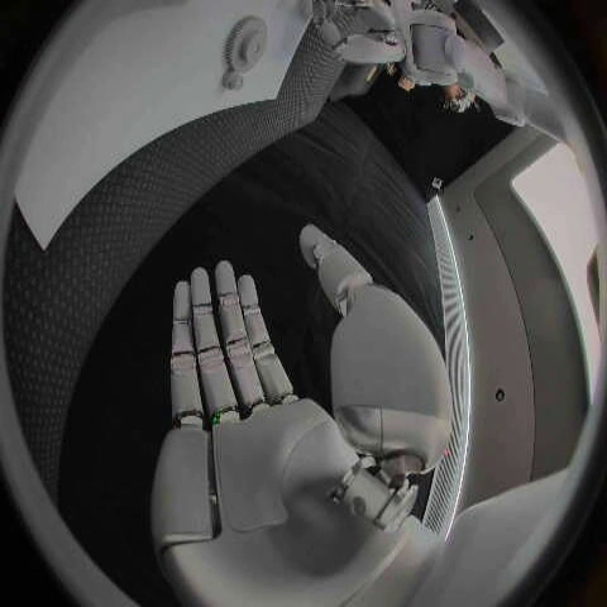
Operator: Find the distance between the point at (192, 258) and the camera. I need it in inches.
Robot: That's 9.0in.
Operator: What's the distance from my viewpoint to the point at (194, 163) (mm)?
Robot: It's roughly 180mm from the lens.
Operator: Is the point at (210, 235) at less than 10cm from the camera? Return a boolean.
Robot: False
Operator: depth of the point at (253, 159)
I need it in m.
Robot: About 0.340m from the camera.
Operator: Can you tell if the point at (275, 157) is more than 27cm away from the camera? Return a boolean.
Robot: True
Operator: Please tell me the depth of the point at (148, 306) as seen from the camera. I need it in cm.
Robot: About 17.7cm from the camera.
